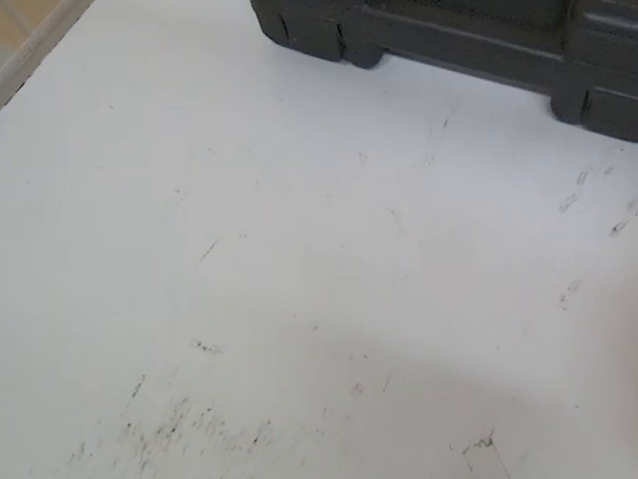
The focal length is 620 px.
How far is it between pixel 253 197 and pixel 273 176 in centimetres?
1.4

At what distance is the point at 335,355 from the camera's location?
251 mm

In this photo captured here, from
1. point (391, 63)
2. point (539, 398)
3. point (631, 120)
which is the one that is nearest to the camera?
point (539, 398)

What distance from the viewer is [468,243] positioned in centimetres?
26.6

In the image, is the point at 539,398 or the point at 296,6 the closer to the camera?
the point at 539,398

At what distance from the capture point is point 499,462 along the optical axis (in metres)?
0.22

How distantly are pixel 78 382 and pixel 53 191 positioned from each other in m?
0.10

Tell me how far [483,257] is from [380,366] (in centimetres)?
6.4

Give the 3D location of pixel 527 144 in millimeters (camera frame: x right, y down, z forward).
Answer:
(102, -43, 288)

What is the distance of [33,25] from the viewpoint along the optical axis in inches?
17.92

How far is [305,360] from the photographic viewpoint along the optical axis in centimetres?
25.2

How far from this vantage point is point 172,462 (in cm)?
24.1

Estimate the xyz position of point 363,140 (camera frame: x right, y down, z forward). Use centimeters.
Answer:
(2.4, -4.5, 30.6)

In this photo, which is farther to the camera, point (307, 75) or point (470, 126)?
point (307, 75)

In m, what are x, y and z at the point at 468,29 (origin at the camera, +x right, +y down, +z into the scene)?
(0.068, -0.087, 0.274)

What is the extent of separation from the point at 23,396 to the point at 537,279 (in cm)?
21.5

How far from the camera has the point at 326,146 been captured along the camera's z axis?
30.8cm

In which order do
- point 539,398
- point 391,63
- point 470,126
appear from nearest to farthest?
point 539,398 → point 470,126 → point 391,63

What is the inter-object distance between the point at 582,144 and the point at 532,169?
0.093 ft

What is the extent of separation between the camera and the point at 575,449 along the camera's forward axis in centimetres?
21.2

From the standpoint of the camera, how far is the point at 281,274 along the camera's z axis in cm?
27.6

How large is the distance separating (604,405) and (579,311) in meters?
0.04

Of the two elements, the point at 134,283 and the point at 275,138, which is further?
the point at 275,138
